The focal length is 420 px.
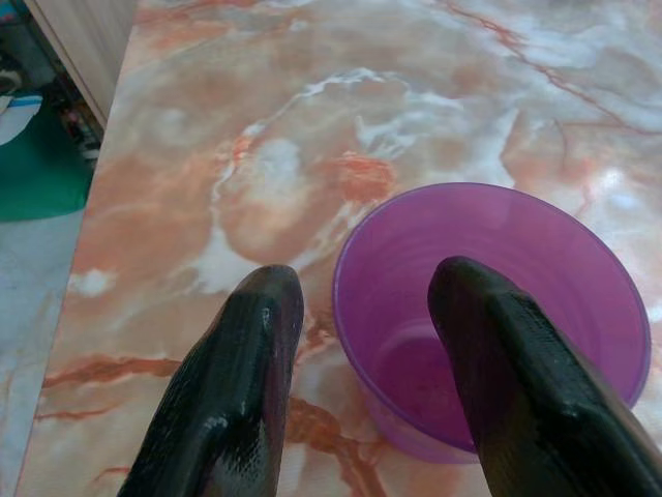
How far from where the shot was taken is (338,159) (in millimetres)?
255

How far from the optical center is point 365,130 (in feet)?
0.887

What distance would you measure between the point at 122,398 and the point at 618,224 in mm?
250

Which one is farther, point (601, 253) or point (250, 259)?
point (250, 259)

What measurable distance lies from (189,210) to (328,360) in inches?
4.68

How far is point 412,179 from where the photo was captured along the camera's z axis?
0.790 feet

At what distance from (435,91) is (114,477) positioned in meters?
0.284

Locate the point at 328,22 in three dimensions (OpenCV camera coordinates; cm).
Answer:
(-0.6, -19.3, 36.6)

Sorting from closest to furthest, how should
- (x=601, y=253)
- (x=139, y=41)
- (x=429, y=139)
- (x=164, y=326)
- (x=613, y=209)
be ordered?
1. (x=601, y=253)
2. (x=164, y=326)
3. (x=613, y=209)
4. (x=429, y=139)
5. (x=139, y=41)

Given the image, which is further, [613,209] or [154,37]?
[154,37]

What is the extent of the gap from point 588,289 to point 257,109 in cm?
23.8

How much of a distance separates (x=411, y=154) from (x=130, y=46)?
0.269 meters

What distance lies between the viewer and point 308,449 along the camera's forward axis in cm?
15.7

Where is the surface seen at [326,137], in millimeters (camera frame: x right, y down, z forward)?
(-6, -68, 269)

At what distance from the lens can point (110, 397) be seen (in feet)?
0.566

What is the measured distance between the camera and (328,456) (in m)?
0.156

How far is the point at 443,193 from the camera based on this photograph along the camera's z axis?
13.3 cm

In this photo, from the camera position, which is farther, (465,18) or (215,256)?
(465,18)

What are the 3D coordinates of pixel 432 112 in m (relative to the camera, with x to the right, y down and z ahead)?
(0.065, -0.087, 0.280)

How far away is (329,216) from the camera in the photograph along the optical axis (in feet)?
0.744

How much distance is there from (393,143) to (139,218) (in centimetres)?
15.6

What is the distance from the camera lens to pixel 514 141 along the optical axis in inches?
10.20

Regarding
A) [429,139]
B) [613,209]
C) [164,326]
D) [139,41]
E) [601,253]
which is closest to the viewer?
[601,253]
